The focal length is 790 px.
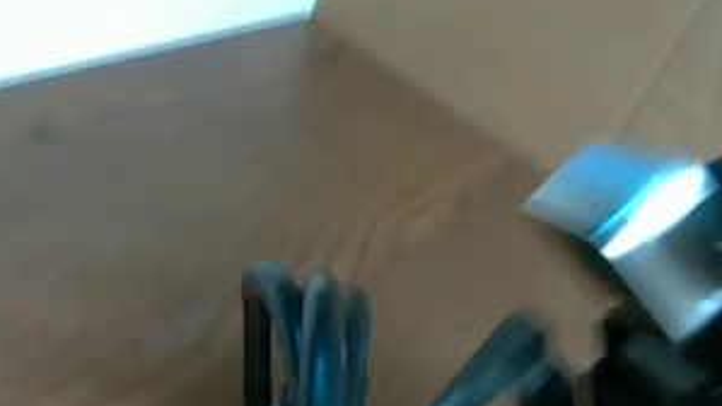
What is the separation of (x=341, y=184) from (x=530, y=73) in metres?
0.28

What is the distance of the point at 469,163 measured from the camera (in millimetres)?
879

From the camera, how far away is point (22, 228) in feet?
1.86

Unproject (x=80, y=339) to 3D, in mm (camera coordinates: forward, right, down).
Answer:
(503, -186, 90)

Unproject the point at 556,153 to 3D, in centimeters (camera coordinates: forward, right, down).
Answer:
(91.6, 22.0, -5.4)

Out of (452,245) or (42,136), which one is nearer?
(42,136)

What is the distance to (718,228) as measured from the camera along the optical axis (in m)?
0.18

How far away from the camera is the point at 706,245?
0.18 m

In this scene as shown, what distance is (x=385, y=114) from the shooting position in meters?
0.90

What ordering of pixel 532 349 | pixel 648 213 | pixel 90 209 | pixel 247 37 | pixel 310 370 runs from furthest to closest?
1. pixel 247 37
2. pixel 90 209
3. pixel 532 349
4. pixel 648 213
5. pixel 310 370

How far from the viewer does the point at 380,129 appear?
870mm

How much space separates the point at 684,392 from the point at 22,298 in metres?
0.43

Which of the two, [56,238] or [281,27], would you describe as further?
[281,27]

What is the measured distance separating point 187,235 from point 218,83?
0.853 feet

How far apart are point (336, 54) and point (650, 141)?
377mm

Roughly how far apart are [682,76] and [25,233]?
641 mm

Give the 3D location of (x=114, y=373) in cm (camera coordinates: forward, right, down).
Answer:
(49.1, -16.0, 11.0)

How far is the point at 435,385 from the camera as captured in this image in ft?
1.92

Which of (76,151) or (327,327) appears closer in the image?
(327,327)

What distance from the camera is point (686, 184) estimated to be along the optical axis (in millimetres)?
182

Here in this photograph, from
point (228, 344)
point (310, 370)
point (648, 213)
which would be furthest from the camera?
point (228, 344)

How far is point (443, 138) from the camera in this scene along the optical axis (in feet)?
2.97

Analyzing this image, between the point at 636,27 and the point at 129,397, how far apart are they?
2.061ft
